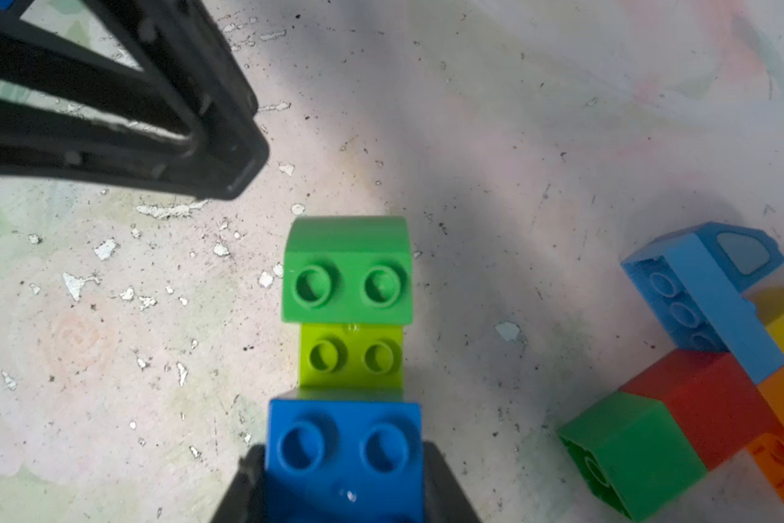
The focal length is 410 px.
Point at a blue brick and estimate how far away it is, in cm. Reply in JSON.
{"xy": [345, 450], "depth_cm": 8.1}
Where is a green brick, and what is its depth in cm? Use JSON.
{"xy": [637, 461], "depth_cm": 17.8}
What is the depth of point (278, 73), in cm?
25.7
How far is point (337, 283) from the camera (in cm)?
9.0
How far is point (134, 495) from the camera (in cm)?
20.7
